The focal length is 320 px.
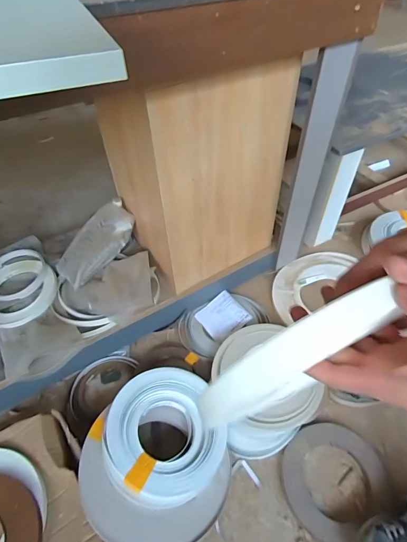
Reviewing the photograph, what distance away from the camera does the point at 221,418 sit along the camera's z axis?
0.849 meters

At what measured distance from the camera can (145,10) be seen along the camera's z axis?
446 millimetres

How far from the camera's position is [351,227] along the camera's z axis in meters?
1.397

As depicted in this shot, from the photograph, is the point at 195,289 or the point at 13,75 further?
the point at 195,289

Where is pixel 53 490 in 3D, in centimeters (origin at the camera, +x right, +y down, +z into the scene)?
(-34.5, 50.4, 77.2)

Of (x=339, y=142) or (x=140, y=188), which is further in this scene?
(x=140, y=188)

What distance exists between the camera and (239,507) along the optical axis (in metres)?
0.795

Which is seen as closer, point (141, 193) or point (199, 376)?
point (199, 376)

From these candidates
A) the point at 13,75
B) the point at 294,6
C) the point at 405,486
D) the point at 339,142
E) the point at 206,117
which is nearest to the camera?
the point at 13,75

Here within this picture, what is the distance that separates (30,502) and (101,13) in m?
0.951

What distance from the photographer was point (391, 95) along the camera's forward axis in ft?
3.744

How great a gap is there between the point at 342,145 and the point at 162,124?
577mm

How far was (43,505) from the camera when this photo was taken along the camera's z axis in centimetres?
76.1

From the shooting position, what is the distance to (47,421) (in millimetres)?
818

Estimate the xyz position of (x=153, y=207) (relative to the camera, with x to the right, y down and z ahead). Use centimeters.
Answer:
(-16.5, -21.2, 107.2)

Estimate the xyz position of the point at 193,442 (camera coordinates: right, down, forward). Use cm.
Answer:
(-2.2, 41.1, 79.3)

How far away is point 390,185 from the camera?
1319mm

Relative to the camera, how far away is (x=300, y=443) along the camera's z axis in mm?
870

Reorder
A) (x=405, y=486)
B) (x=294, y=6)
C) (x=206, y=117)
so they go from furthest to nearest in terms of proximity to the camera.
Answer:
1. (x=405, y=486)
2. (x=206, y=117)
3. (x=294, y=6)

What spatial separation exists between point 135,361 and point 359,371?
88.3cm

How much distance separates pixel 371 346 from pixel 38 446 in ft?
2.750

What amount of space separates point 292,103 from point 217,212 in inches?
13.43

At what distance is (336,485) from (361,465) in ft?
0.273
